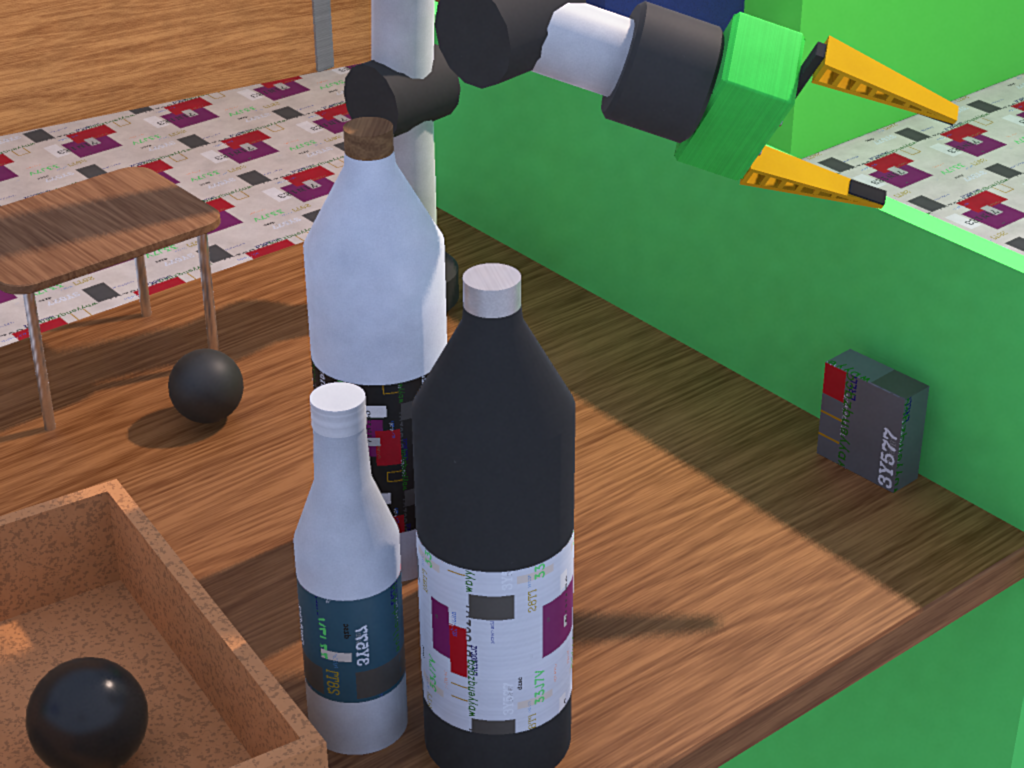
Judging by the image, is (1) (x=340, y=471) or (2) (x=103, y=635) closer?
(1) (x=340, y=471)

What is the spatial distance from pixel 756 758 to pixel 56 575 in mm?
692

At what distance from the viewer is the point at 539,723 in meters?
1.058

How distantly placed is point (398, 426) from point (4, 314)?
177.8 centimetres

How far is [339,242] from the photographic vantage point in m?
1.122

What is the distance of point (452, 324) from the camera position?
5.055ft

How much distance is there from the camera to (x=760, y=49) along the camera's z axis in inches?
43.35

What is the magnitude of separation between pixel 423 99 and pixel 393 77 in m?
0.032

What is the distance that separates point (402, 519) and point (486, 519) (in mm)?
248

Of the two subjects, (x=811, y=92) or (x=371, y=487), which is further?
(x=811, y=92)

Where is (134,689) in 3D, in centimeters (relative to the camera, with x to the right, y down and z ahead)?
(-21.7, 17.6, 106.3)

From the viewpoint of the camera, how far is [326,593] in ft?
3.402

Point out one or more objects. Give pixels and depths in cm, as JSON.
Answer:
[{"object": "ball", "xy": [87, 715], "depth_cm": 103.8}]

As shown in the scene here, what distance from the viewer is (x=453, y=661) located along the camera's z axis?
40.70 inches

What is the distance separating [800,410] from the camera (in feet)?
4.667

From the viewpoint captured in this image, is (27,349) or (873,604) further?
(27,349)

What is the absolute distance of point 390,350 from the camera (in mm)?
1148

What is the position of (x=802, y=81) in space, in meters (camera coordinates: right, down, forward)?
(0.174, -0.181, 1.105)
